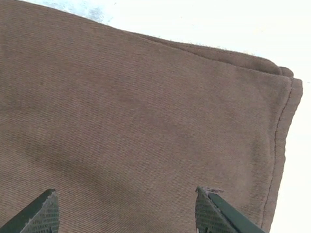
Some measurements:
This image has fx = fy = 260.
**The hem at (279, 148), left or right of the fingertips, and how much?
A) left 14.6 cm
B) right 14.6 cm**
B

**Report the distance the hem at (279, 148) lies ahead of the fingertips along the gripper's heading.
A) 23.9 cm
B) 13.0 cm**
B

